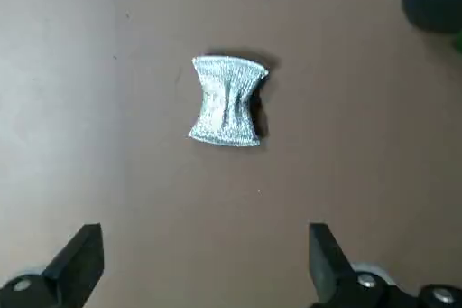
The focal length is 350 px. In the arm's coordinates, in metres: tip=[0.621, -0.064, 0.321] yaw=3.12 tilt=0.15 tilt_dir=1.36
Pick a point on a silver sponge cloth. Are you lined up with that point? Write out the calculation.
Silver sponge cloth: pixel (227, 102)
Where the gripper would land: (227, 87)
Offset right in the image ≈ -0.001 m
Offset up in the image ≈ -0.020 m
Image right, in the arm's axes = (cos(yaw), sin(yaw)) = (cos(3.12), sin(3.12)) = (-1.000, 0.022)
Image up, in the arm's axes = (-sin(yaw), cos(yaw)) = (-0.022, -1.000)
Move = offset right · image right + offset up · image up = -0.001 · (-1.000, 0.022) + (-0.020) · (-0.022, -1.000) = (0.001, 0.020) m
Goal = tip + move = (0.621, -0.064) + (0.001, 0.020) = (0.622, -0.044) m
Length of the move = √(0.001² + 0.020²) = 0.02002 m
Lined up (within 0.02 m)? 0.02002 ≥ 0.02, so no
